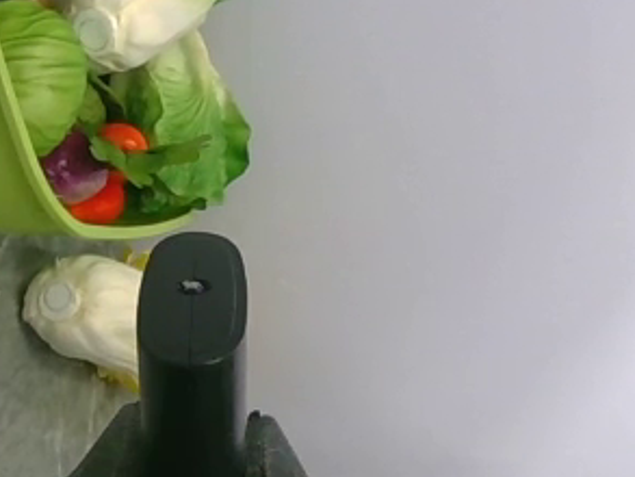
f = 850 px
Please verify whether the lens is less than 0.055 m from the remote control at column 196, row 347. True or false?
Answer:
false
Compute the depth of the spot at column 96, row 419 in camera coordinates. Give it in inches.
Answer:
about 25.6 in
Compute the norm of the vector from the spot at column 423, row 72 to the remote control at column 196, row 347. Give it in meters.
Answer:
about 0.744 m
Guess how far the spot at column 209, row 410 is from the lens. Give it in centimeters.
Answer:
about 9.6 cm
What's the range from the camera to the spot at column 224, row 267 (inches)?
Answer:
about 4.4 in
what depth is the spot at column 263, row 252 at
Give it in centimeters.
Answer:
about 83.0 cm
